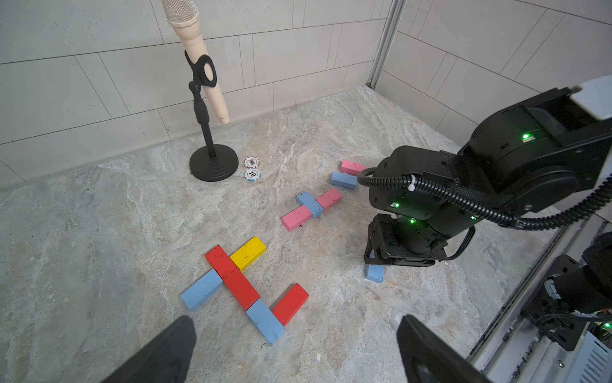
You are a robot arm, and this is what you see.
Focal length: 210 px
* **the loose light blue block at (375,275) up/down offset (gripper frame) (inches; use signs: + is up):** -7.9
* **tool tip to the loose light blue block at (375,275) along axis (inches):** 8.9
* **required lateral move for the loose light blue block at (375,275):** right
